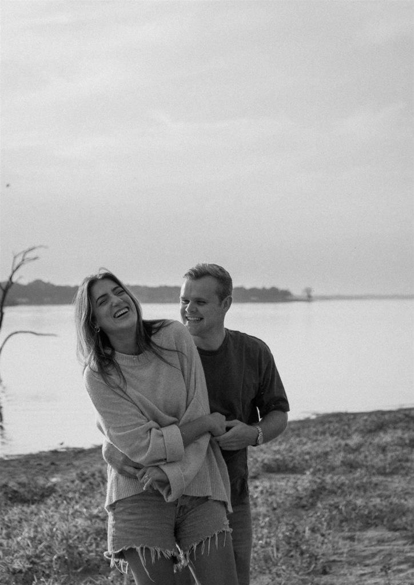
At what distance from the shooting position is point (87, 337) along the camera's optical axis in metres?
2.96

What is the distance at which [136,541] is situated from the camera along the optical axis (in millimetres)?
2723

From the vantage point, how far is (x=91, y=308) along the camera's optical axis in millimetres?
2955

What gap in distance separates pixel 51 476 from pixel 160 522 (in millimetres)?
7174

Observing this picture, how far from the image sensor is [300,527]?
20.4 ft

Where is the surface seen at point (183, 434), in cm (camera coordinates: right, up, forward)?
(-9, -56, 282)

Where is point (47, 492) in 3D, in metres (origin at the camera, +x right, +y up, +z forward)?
(-1.80, -2.24, 8.00)

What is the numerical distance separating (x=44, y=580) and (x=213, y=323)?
9.68 feet

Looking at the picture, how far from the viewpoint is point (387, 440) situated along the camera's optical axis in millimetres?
10398

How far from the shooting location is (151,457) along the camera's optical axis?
2742mm

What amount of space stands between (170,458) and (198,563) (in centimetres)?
42

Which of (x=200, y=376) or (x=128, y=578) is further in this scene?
(x=128, y=578)

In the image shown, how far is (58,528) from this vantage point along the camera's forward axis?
19.2 feet

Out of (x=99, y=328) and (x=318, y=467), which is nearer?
(x=99, y=328)

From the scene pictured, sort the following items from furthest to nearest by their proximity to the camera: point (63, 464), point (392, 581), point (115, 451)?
1. point (63, 464)
2. point (392, 581)
3. point (115, 451)

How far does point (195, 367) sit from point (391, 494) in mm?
5159

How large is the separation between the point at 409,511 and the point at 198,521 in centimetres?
462

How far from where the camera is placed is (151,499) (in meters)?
2.79

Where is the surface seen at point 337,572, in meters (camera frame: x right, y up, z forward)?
(1.00, -2.14, 5.44)

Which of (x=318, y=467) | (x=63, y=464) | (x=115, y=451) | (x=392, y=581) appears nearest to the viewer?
(x=115, y=451)

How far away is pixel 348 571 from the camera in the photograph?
546 centimetres

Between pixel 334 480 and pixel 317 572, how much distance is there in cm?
240

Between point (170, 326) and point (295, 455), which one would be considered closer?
point (170, 326)
